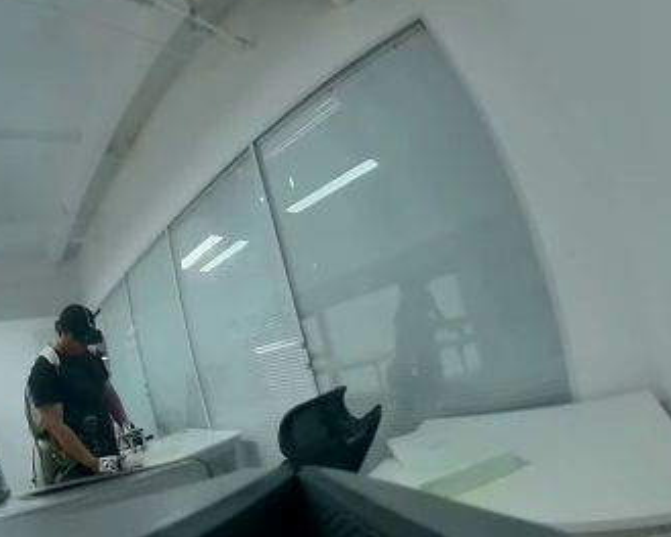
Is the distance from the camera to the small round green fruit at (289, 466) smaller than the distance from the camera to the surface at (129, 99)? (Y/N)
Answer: This image doesn't seem to have a small round green fruit in it.
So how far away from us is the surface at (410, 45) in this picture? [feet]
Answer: It's roughly 4.1 feet from the lens.
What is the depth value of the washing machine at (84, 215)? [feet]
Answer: I don't see a washing machine.
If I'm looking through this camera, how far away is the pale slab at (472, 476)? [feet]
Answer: I'd say 1.9 feet.
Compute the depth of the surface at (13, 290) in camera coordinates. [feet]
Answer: The surface at (13, 290) sits about 9.9 feet away.
